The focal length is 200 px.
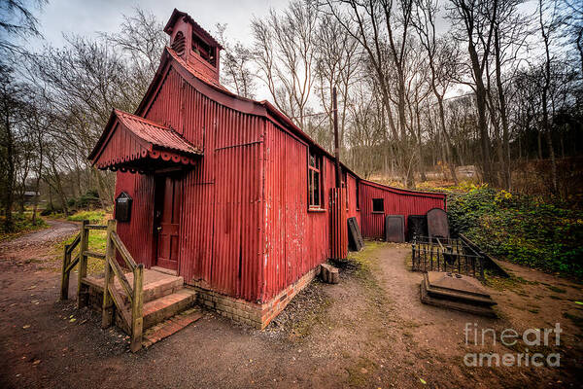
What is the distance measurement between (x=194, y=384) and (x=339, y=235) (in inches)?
227

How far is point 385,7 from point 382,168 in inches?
773

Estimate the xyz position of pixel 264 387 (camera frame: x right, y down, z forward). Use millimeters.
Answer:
(-341, 2462, 2535)

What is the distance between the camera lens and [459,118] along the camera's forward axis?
25.9m

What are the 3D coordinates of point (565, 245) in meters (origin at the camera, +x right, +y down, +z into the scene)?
(9.93, 1.85, 7.21)

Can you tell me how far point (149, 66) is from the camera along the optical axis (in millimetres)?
13320

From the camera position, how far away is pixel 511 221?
915 cm

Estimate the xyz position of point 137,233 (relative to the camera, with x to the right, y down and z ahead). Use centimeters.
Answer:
(-436, 112, 563)

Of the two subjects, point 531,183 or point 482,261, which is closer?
point 482,261

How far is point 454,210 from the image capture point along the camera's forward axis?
1141 cm

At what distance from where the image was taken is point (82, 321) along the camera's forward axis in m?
3.87

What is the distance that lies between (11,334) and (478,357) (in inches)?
305

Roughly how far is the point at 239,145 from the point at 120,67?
602 inches

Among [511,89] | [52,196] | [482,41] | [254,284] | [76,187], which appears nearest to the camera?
[254,284]

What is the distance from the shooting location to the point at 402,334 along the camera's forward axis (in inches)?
142

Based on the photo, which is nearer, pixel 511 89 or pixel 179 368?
pixel 179 368

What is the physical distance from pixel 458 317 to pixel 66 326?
25.0ft

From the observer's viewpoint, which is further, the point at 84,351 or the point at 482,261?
the point at 482,261

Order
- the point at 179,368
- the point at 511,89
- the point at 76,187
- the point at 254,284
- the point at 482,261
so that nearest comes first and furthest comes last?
the point at 179,368, the point at 254,284, the point at 482,261, the point at 511,89, the point at 76,187

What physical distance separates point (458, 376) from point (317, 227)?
4290mm

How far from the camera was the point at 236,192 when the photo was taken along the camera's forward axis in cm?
407

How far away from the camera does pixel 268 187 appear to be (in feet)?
13.1

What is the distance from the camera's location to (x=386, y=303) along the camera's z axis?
186 inches
